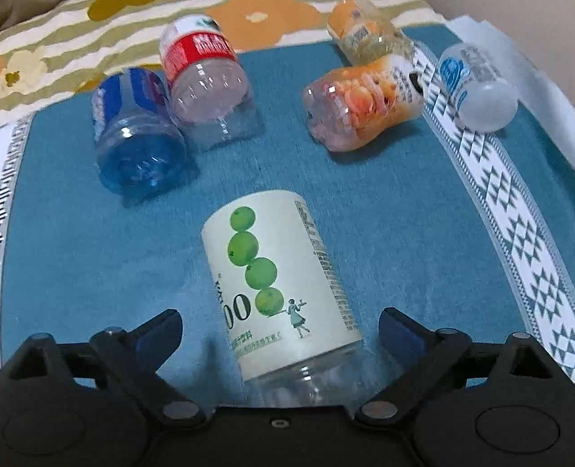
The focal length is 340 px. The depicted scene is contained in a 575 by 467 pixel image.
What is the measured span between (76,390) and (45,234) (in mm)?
220

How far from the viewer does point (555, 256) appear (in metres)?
0.215

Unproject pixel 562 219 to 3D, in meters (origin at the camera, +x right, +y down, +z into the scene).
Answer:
(0.249, -0.014, 0.229)

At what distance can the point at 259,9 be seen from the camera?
0.662 metres

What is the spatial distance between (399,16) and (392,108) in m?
0.605

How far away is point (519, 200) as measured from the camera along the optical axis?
23.8 centimetres

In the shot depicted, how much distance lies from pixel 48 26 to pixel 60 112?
80.6cm

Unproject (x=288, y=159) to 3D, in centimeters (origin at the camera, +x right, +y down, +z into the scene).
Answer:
(0.1, -5.5, 24.8)

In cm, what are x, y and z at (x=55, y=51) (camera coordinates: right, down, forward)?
(-62.1, -49.3, 64.4)

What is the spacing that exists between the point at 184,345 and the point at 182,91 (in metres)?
0.169

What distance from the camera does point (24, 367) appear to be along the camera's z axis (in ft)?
0.222

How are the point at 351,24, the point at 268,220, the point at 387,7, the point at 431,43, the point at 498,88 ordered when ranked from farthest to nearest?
the point at 387,7 → the point at 431,43 → the point at 351,24 → the point at 498,88 → the point at 268,220

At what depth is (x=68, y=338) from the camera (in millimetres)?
186

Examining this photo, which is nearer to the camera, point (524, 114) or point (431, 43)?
point (524, 114)

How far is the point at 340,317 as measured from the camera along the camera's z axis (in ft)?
0.459

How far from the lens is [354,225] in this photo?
0.225 m

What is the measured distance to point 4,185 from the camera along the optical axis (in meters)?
0.239

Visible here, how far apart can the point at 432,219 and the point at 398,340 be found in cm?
13.0

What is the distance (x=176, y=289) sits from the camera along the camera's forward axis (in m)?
0.204

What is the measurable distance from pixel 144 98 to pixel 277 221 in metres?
0.134

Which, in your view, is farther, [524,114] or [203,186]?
[524,114]

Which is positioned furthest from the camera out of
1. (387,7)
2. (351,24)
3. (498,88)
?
(387,7)
